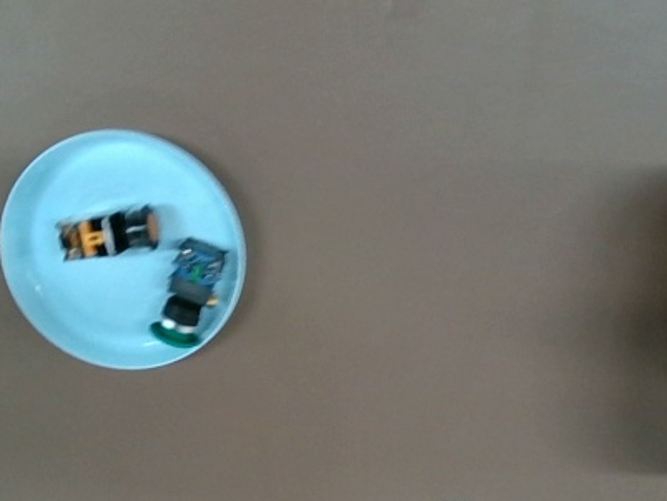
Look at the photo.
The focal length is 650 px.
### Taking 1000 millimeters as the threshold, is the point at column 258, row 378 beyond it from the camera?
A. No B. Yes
A

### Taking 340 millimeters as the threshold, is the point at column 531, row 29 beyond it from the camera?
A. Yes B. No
A

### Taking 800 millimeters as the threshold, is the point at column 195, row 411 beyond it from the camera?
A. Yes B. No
B

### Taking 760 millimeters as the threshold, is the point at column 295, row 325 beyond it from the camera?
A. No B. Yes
A

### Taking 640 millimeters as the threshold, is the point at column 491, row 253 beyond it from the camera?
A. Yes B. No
B

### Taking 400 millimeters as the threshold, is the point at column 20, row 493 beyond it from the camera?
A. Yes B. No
A

